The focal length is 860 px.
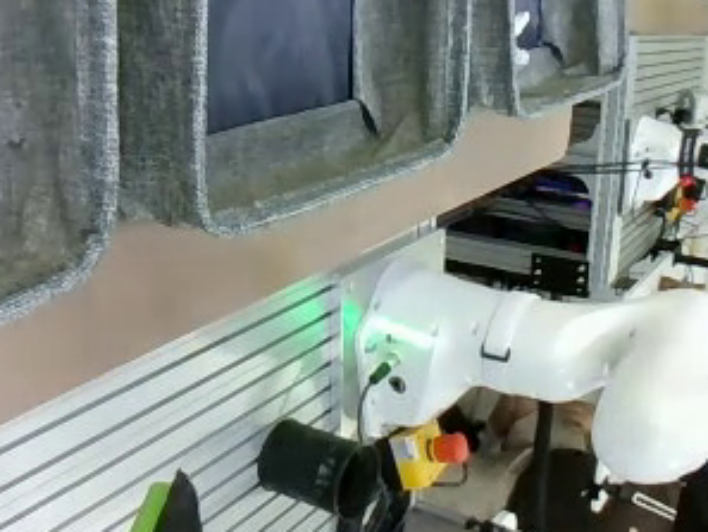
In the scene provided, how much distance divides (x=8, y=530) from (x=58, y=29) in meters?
0.429

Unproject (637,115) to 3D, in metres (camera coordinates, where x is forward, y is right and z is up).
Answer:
(1.959, 0.671, 0.358)

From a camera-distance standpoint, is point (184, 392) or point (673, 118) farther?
point (673, 118)

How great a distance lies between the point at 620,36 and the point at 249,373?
20.76 inches

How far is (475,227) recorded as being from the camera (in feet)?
7.677

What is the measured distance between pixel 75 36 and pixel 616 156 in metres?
1.707

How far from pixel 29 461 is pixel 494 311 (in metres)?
0.520

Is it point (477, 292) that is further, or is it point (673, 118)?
point (673, 118)

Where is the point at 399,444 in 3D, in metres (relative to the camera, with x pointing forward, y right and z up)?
(1.035, 0.054, -0.217)

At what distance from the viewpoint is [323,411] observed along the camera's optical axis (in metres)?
0.964

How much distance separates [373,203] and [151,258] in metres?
0.241

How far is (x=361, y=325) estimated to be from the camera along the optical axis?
3.188 ft

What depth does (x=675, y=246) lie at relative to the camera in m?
2.348

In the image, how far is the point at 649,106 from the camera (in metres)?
2.110

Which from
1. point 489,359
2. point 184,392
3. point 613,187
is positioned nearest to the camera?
point 184,392

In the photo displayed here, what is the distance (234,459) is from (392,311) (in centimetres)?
25.1

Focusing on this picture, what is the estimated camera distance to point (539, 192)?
2445 millimetres

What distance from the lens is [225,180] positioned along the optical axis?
1.671ft

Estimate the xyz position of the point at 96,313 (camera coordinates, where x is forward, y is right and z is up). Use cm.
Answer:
(45.8, -14.1, -2.6)

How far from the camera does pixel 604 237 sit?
6.318 ft

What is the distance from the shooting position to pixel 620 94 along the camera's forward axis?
1.849 m

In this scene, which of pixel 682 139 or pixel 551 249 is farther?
pixel 551 249

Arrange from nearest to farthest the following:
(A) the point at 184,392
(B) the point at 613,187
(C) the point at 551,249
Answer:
(A) the point at 184,392, (B) the point at 613,187, (C) the point at 551,249
